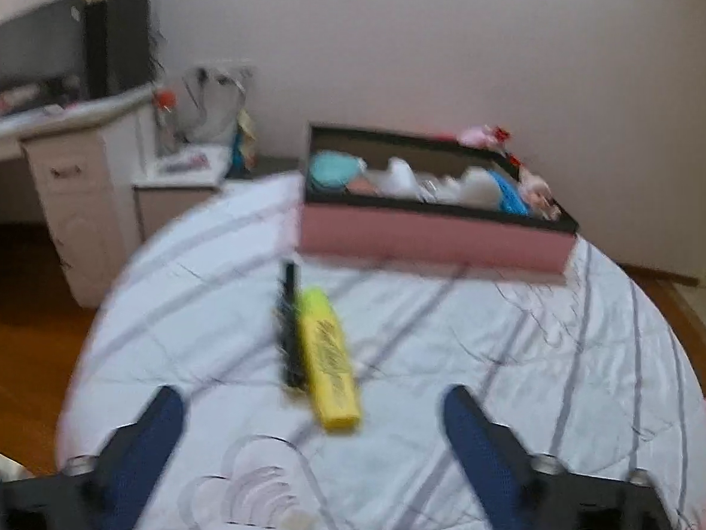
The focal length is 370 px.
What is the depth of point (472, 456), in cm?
8.1
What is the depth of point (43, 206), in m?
0.955
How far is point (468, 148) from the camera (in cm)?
47.1
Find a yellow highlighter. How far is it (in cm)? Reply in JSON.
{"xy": [326, 363], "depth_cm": 20.4}
